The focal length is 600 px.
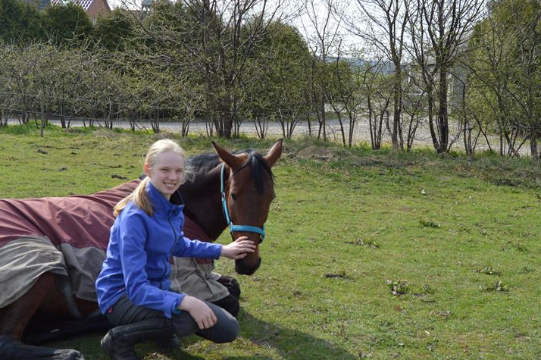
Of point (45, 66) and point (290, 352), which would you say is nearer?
point (290, 352)

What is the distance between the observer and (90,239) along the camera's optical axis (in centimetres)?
419

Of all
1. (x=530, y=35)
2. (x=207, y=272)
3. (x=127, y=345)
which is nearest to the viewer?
(x=127, y=345)

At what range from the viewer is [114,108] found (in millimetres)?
19212

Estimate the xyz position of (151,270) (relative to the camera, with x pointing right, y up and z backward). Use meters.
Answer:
(-0.75, -0.57, -3.71)

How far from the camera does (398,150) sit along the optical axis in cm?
1510

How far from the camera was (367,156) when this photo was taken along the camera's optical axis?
13930mm

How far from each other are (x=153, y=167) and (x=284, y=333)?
181 centimetres

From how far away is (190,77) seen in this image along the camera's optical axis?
16.6 metres

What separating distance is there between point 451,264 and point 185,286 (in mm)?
3765

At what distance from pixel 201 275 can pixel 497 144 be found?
50.7 feet

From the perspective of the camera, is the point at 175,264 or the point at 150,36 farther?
the point at 150,36

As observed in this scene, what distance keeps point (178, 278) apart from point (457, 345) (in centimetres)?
216

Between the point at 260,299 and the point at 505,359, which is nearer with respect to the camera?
the point at 505,359

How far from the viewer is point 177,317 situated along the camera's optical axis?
11.5ft

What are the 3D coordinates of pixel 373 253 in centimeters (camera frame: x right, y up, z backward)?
(121, -87, -712)

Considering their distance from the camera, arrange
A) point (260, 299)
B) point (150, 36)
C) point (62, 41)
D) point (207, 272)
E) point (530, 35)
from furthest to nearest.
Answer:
point (62, 41), point (150, 36), point (530, 35), point (260, 299), point (207, 272)

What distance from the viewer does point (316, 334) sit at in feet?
15.1

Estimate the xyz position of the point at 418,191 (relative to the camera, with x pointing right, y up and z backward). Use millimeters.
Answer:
(2744, -219, -11320)

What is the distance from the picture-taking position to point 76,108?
60.9ft

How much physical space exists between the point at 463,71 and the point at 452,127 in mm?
2465

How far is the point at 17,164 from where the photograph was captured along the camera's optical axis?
11609mm

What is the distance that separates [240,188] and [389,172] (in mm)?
8934
